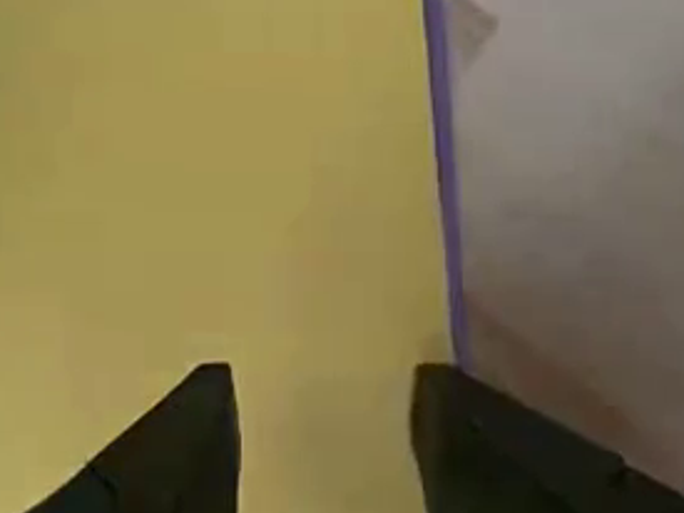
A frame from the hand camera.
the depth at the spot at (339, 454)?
4.7 in
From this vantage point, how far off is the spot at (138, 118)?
5.1 in
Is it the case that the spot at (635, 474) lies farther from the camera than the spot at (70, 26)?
No
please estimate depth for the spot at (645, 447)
4.0 in
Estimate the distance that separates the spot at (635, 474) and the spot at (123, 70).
3.8 in
